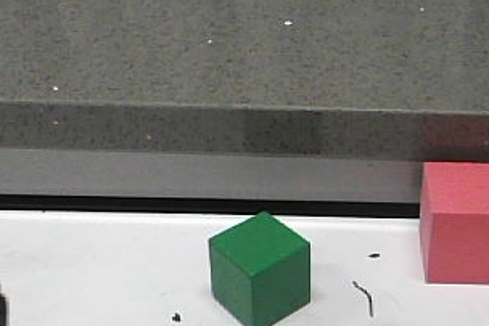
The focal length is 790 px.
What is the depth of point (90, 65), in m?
0.613
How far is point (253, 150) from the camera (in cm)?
57.5
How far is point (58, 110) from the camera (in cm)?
56.5
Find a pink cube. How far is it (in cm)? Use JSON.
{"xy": [472, 209], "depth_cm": 50.6}
